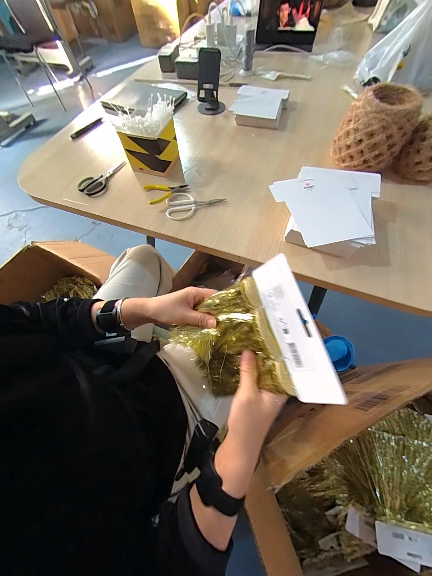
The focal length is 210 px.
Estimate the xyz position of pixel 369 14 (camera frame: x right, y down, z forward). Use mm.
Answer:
(797, -1417, 1070)

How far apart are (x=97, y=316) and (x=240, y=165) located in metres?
0.538

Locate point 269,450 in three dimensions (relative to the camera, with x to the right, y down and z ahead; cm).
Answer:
(13.2, 39.9, 50.9)

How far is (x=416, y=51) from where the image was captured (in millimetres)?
649

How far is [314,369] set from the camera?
0.728 ft

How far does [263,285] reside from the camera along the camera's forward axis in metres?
0.267

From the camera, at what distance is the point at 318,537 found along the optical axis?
545 mm

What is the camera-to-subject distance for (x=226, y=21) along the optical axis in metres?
0.894

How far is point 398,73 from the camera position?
0.684 metres

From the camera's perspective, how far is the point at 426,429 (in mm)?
591

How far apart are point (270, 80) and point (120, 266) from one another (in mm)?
930

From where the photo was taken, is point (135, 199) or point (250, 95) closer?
point (135, 199)

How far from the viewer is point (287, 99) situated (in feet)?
2.219

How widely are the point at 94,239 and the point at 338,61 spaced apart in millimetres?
1609

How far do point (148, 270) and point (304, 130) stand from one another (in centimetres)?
66.1

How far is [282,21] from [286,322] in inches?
55.39

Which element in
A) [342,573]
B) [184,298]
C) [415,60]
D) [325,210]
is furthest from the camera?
[415,60]

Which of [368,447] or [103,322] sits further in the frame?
[368,447]

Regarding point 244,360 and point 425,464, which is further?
point 425,464

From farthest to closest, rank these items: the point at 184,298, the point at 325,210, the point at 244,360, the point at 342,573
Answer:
the point at 342,573 → the point at 325,210 → the point at 184,298 → the point at 244,360

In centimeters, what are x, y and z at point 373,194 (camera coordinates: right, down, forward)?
(32.8, -19.6, 43.3)

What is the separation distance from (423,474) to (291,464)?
1.351 feet

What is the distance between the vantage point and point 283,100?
2.177 ft
